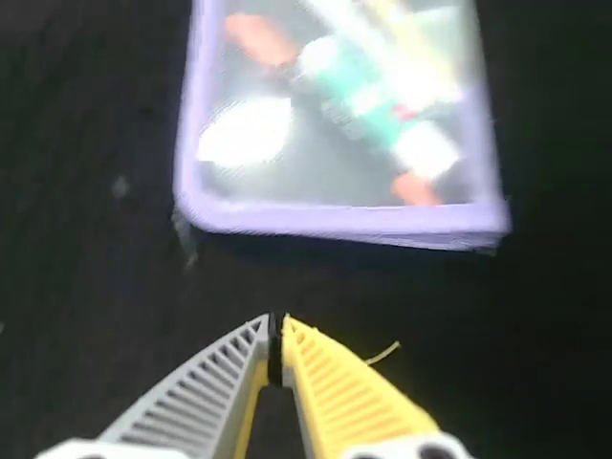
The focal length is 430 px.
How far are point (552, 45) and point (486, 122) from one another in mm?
54

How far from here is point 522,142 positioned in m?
0.20

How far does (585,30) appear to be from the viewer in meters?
0.21

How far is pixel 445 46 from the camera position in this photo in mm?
212

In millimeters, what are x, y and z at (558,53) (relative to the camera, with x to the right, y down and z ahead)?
(126, -82, 208)

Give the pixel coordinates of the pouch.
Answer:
(339,115)

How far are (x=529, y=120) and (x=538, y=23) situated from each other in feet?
0.18

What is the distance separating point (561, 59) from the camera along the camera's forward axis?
0.680 feet

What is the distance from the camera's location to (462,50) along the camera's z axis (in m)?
0.21

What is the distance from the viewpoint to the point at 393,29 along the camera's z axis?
0.22 meters

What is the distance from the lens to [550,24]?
21.3 centimetres

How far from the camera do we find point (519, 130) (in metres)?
0.20

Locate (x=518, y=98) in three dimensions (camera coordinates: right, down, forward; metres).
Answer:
(0.104, -0.059, 0.202)
